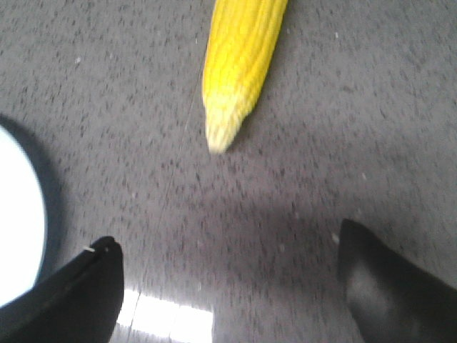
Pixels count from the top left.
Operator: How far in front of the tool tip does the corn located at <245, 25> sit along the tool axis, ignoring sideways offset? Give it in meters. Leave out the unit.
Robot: 0.156
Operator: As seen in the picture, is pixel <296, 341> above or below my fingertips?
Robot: below
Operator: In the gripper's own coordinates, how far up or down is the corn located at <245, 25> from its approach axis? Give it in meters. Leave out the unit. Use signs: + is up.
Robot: 0.074
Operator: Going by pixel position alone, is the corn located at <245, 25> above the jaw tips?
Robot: yes
